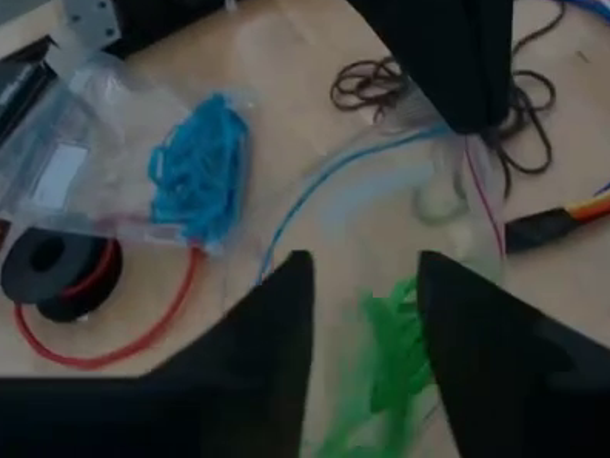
left or right from the jaws to the black spool	Left.
forward reach from the fingertips to the black spool	17.8 cm.
